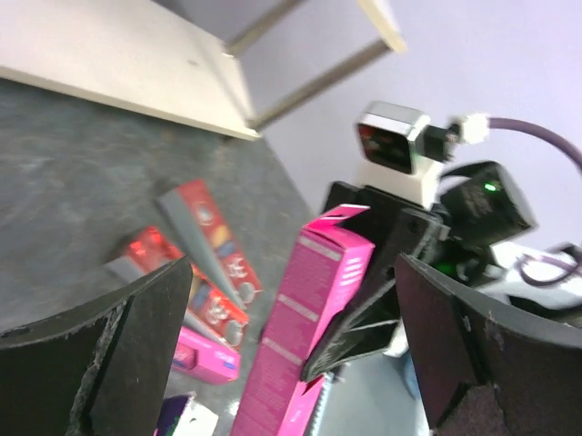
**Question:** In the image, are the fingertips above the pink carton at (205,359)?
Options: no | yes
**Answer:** yes

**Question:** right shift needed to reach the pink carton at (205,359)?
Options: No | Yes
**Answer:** No

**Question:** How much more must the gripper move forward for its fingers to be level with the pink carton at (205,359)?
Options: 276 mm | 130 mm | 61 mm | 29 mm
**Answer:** 61 mm

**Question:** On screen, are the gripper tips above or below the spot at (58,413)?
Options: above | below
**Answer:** above

